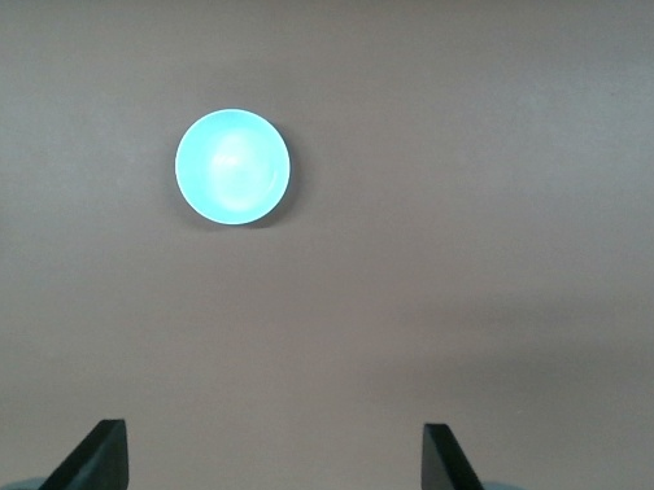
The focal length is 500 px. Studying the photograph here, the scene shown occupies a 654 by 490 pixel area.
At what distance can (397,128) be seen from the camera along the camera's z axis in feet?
1.875

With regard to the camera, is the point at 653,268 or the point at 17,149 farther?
the point at 653,268

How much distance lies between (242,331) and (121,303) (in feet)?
0.469

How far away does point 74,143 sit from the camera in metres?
0.559

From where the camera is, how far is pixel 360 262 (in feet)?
1.900

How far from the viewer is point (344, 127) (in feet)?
1.868

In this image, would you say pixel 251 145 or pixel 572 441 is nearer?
pixel 251 145

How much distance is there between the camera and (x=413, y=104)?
571mm

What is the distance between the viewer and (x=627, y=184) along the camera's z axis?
585 mm

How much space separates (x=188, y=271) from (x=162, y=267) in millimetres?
30

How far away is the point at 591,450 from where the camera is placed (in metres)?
0.602

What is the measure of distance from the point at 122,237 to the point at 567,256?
1.685 ft

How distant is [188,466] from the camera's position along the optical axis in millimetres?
586

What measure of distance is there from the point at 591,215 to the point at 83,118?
590 millimetres

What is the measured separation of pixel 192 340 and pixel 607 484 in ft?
1.724

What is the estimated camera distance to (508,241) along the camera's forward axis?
0.584m

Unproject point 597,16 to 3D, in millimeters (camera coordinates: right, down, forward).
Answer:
(304, -258, 572)

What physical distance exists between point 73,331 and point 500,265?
1.643 feet

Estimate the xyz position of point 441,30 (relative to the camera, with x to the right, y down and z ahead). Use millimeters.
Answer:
(128, -241, 566)

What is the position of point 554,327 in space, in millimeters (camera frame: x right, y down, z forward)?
(266, 97, 592)
